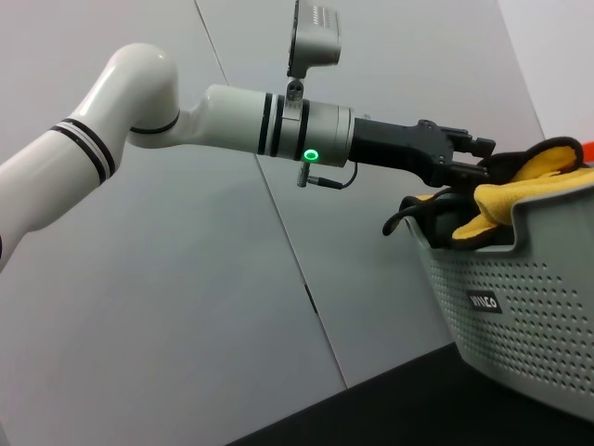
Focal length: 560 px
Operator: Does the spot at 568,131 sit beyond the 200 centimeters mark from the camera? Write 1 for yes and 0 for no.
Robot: 0
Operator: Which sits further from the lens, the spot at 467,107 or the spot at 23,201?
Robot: spot at 467,107
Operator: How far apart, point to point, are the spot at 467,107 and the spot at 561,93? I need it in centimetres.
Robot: 12.3
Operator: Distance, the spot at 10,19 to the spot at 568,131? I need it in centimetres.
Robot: 72.7
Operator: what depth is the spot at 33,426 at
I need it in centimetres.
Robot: 70.0
